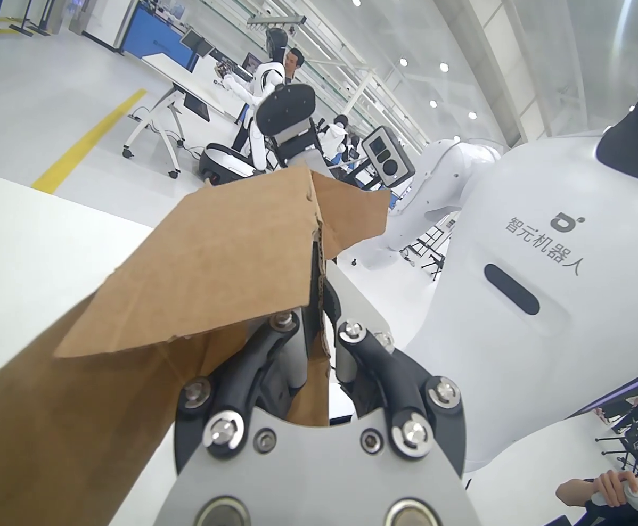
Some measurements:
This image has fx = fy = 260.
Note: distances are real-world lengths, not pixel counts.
The segment joining pixel (358, 27) and pixel (474, 235) has a length of 6.80 meters.
The range from the camera to pixel (180, 111) is 3.25 meters.
Along the camera's viewing axis, pixel (235, 1) is 4.51 meters out.
Relative to the camera, pixel (358, 27) sits at a depth of 5.01 meters.
Looking through the camera, pixel (413, 420) is about 0.06 meters away.
A string stretched from pixel (204, 1) to pixel (235, 1) would measure 0.57 meters.
